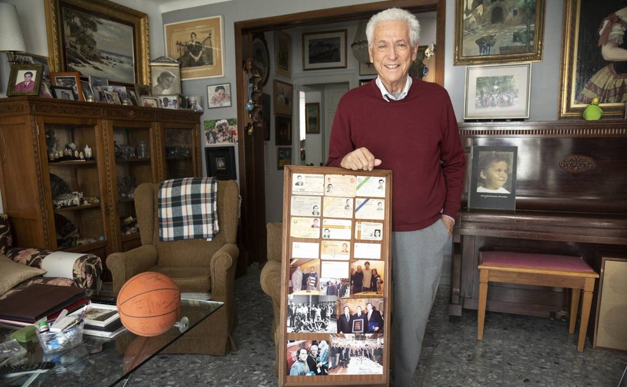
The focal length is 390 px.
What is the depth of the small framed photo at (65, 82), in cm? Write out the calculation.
Edge pixels: (50, 73), (85, 100)
Real span ≈ 34.9 cm
Span in pixels = √((85 - 50)² + (100 - 73)²) = 44 px
Depth = focal length × real span / span in pixels = 390 × 34.9 / 44 = 309.3 cm
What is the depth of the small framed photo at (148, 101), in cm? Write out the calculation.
Edge pixels: (141, 101), (158, 102)
Real span ≈ 16.7 cm
Span in pixels = √((158 - 141)² + (102 - 101)²) = 17 px
Depth = focal length × real span / span in pixels = 390 × 16.7 / 17 = 383.1 cm
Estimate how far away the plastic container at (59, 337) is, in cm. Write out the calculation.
Edge pixels: (40, 345), (83, 333)
Real span ≈ 16.4 cm
Span in pixels = √((83 - 40)² + (345 - 333)²) = 45 px
Depth = focal length × real span / span in pixels = 390 × 16.4 / 45 = 142.1 cm
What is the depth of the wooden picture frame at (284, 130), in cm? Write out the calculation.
Edge pixels: (283, 116), (283, 146)
Real span ≈ 38.3 cm
Span in pixels = 146 - 116 = 30 px
Depth = focal length × real span / span in pixels = 390 × 38.3 / 30 = 497.9 cm
